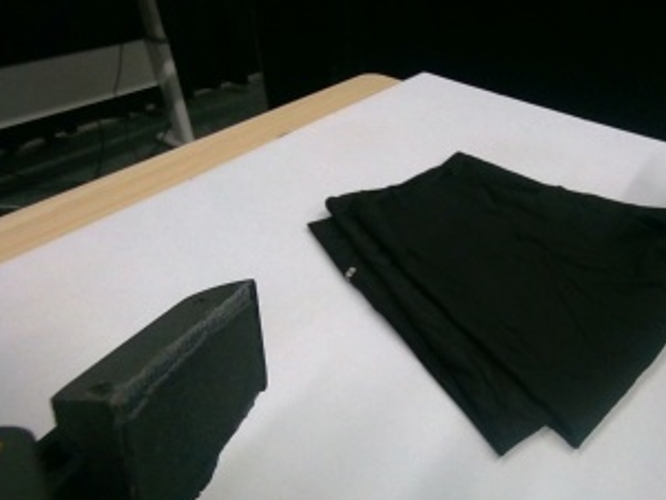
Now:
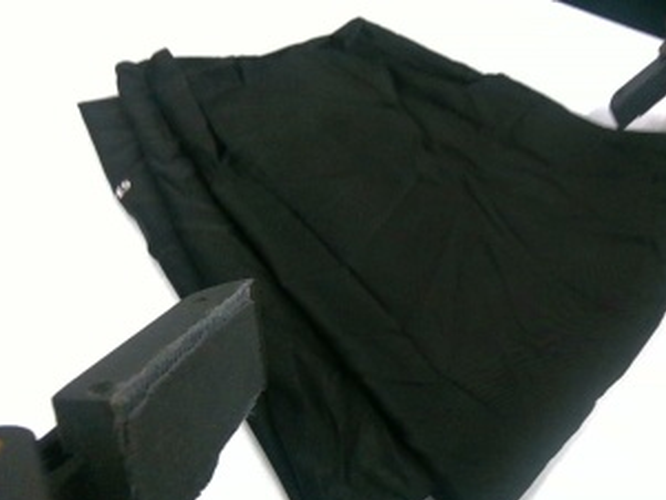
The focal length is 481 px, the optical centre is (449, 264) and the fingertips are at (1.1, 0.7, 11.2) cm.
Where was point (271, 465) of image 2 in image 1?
[461, 409]
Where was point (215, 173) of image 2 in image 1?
[405, 261]
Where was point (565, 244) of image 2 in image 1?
[609, 291]
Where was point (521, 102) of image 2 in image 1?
[573, 201]
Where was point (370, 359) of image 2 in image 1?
[507, 355]
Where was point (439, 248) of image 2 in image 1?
[534, 297]
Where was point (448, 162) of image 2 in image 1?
[531, 245]
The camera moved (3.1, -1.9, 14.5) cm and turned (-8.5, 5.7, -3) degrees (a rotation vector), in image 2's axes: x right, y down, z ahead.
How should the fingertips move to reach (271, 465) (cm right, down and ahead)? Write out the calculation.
Same point in image 1: (461, 409)
Lens distortion: small
Without the rotation = (461, 409) rotated by (8.5, -5.7, 3) degrees = (408, 333)
Parallax in x = 408 − 271 = 137 px
Pixels from centre = 408 − 449 = -41 px
Depth = (focal length × move right − pixels from centre × move ahead) / parallax = (481 × 3.1 − (-41) × 14.5) / 137 = (1491.1 − (-594.5)) / 137 = 2085.6 / 137 = 15.2 cm
Right of the camera = (x − centre x) × depth / focal length = (271 − 449) × 15.2 / 481 = -5.6 cm
Down from the camera = (y − centre y) × depth / focal length = (465 − 264) × 15.2 / 481 = 6.4 cm
Offset = (right, down, depth) − fingertips = (-5.6, 6.4, 15.2) − (1.1, 0.7, 11.2) = (-6.7, 5.7, 4.0) cm
Between the fingers? no
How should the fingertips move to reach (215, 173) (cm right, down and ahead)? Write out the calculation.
Same point in image 1: (405, 261)
Lens distortion: small
Without the rotation = (405, 261) rotated by (8.5, -5.7, 3) degrees = (357, 185)
Parallax in x = 357 − 215 = 142 px
Pixels from centre = 357 − 449 = -92 px
Depth = (focal length × move right − pixels from centre × move ahead) / parallax = (481 × 3.1 − (-92) × 14.5) / 142 = (1491.1 − (-1334)) / 142 = 2825.1 / 142 = 19.9 cm
Right of the camera = (x − centre x) × depth / focal length = (215 − 449) × 19.9 / 481 = -9.7 cm
Down from the camera = (y − centre y) × depth / focal length = (173 − 264) × 19.9 / 481 = -3.8 cm
Offset = (right, down, depth) − fingertips = (-9.7, -3.8, 19.9) − (1.1, 0.7, 11.2) = (-10.8, -4.5, 8.7) cm
Between the fingers? no
